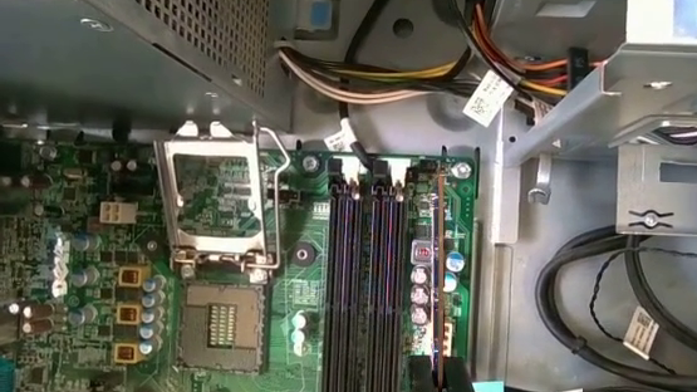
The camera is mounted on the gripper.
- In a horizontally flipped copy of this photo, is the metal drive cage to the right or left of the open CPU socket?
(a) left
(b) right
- (a)
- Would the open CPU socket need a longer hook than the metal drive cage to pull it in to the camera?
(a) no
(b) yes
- (b)
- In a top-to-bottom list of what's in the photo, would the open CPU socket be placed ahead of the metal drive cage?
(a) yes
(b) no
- (b)
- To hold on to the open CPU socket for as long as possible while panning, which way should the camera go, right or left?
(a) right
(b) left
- (b)
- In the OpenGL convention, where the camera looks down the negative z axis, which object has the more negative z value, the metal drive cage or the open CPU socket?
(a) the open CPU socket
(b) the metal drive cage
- (a)
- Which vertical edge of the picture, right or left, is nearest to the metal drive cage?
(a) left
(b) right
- (b)
